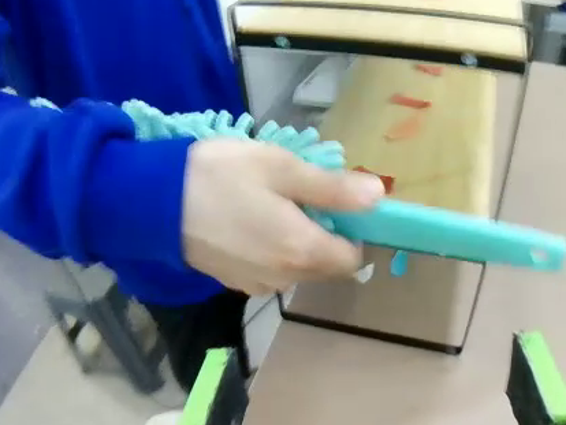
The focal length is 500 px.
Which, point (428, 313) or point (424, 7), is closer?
point (424, 7)

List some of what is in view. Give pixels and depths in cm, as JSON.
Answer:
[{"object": "shelf", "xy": [391, 129], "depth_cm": 54.1}]

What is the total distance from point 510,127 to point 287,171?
0.697 metres

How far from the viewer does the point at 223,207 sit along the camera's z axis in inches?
9.69

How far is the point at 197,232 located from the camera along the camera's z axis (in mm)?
251

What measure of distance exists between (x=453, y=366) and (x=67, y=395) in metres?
1.351

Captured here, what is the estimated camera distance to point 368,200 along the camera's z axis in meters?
0.247

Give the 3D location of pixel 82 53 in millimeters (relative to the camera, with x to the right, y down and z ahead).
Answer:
(-193, -147, 430)

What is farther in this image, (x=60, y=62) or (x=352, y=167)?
(x=352, y=167)

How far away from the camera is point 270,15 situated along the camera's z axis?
0.331 metres

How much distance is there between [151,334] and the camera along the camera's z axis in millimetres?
1551

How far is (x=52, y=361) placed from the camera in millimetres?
1523

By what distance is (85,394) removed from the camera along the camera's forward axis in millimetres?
1425

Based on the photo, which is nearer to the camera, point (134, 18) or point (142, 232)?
point (142, 232)

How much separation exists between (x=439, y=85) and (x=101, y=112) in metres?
0.468

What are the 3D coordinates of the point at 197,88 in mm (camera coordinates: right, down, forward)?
(-101, -143, 562)

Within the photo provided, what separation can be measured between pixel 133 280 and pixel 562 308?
56.9cm

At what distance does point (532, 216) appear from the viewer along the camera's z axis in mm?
640
